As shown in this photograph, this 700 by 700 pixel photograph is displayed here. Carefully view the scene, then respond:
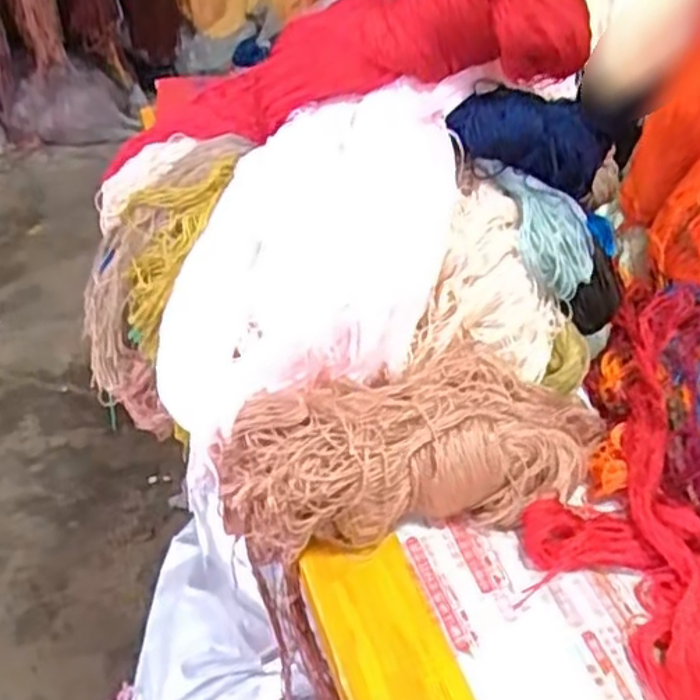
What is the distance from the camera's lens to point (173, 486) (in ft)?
4.69

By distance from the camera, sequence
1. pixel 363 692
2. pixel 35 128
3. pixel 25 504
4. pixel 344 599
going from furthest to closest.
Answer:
pixel 35 128 → pixel 25 504 → pixel 344 599 → pixel 363 692

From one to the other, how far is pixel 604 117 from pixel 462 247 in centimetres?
30.5

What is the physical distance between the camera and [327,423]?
0.50 metres

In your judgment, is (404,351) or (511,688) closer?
(511,688)

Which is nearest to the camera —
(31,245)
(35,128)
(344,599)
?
(344,599)

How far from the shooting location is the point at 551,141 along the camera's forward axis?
0.55m

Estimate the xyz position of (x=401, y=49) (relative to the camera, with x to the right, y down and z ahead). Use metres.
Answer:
(0.035, -0.203, 0.549)

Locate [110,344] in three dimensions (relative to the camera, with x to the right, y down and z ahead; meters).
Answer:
(-0.194, -0.005, 0.668)

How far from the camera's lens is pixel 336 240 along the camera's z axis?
551mm

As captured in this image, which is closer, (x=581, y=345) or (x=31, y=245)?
(x=581, y=345)

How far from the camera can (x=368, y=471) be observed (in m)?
0.48

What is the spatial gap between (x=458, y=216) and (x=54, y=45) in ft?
7.42

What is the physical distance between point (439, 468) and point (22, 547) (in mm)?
1023

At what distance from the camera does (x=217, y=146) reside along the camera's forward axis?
0.62m

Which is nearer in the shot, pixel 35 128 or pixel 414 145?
pixel 414 145

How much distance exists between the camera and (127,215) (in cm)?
63.6

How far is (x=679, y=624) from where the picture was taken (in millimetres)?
459

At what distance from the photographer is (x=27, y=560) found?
130.3cm

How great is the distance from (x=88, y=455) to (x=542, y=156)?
1.15 meters

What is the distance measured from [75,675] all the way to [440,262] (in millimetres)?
879

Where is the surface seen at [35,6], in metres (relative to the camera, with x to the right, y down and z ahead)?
(-0.904, -0.988, 2.334)

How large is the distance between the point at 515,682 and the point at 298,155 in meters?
0.35
